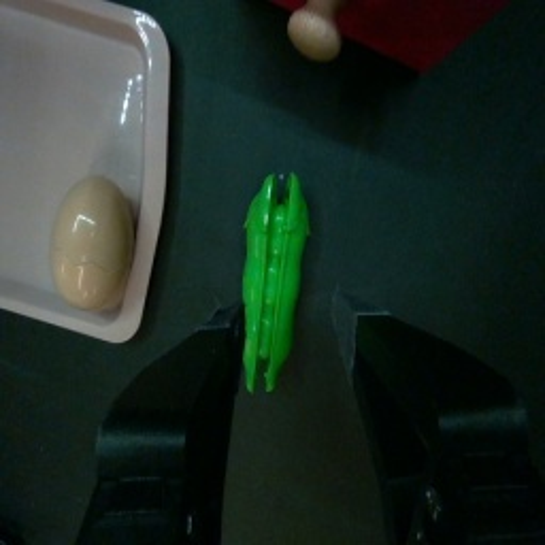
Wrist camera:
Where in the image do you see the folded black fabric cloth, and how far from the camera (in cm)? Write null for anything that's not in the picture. null
Please report the distance between the lens and the surface at [194, 77]. 20.5 cm.
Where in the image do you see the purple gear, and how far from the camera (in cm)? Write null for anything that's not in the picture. null
Give the pixel coordinates of the counter. Write null for anything that's not in the picture. [448, 235]
